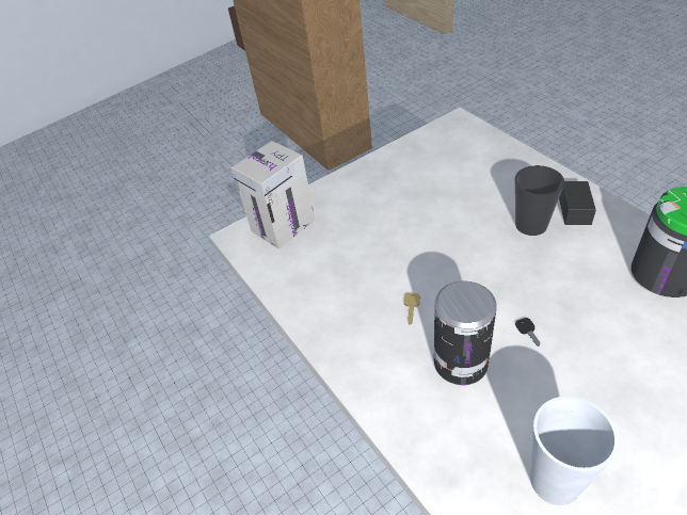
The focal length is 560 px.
Prompt: From this vantage point, how far off is the cup seen at <573, 445> (centimeters)? Answer in a sentence.
Response: I'd say 57.3 cm.

Prompt: Where along the depth axis is the key seen at <411, 304>, counting from the camera (centimeters)? Tell me briefly.
Response: Approximately 76.5 cm.

Prompt: How far away does the box seen at <274, 193> sit from the point where this was shot (centimeters)? Tell me briefly.
Response: 80.7 cm.

Prompt: Pixel <581, 489> — depth (centimeters)? Tell me briefly.
Response: About 53.6 cm.

Prompt: depth check: pixel <624, 436> vs pixel <260, 141>, which is farther
Tell me briefly.
Response: Farther: pixel <260, 141>

